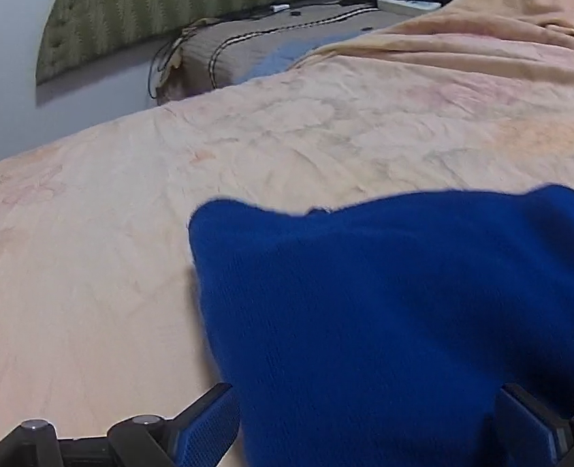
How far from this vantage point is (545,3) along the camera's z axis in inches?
24.21

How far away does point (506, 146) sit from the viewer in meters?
0.382

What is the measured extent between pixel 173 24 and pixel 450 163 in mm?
1123

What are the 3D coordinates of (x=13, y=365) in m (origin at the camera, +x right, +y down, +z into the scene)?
(-0.175, 0.078, 0.282)

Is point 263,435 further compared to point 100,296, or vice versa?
point 100,296

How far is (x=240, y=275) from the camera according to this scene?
0.774ft

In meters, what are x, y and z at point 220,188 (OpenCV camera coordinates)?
(-0.054, -0.036, 0.410)

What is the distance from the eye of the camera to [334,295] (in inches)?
8.14

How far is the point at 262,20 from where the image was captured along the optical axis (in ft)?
3.981

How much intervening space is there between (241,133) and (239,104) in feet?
0.289

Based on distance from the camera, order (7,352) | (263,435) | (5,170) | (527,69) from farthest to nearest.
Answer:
(5,170), (527,69), (7,352), (263,435)

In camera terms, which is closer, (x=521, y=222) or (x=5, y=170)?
(x=521, y=222)

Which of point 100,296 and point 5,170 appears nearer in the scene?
point 100,296

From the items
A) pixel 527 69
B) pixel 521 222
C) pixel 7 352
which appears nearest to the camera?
pixel 521 222

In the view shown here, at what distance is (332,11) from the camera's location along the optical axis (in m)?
1.202

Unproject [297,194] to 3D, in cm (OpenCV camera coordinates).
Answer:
(0.7, -2.9, 37.8)

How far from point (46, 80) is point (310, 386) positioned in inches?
51.78

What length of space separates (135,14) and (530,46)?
41.17 inches

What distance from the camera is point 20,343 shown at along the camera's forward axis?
0.298 meters

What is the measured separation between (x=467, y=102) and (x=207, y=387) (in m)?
0.374

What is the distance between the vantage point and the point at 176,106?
0.623 metres

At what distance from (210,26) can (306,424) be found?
1234mm

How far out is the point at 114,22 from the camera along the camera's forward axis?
1207 mm
